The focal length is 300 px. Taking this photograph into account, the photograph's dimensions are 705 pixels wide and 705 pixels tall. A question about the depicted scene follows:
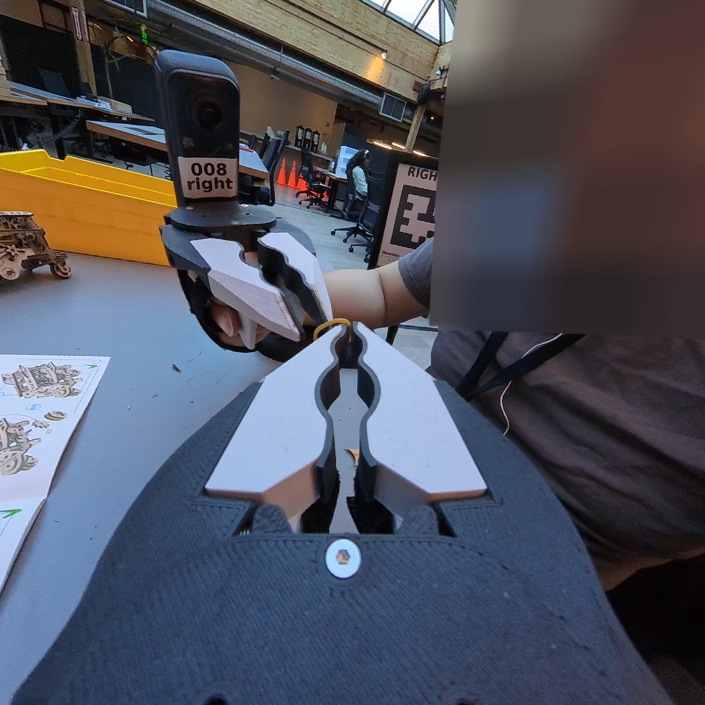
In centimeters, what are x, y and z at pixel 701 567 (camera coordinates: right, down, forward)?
(43.4, 26.8, 36.8)

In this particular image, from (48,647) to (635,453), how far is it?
400mm

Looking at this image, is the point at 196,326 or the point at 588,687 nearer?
the point at 588,687

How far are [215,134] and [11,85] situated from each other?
5041 mm

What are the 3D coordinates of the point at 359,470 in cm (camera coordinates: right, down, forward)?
(0.2, 3.2, 8.1)

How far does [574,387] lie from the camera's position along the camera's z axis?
0.275m

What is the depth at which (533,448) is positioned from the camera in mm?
303

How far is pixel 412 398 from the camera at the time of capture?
89mm

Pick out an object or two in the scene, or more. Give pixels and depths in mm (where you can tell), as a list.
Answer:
- partly built wooden model (26, 244): 350 mm
- grey table (133, 324): 354 mm
- small yellow rubber band (333, 321)

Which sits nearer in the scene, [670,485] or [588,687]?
[588,687]

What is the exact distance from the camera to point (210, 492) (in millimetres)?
65

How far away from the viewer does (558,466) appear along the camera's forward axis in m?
0.286

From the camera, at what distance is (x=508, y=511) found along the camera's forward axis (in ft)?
0.198

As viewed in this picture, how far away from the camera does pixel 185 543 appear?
56mm

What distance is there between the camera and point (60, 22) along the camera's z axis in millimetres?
4828

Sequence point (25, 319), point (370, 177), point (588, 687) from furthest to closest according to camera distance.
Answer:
point (370, 177)
point (25, 319)
point (588, 687)

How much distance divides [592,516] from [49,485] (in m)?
0.431

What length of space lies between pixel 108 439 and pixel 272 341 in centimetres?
18.7
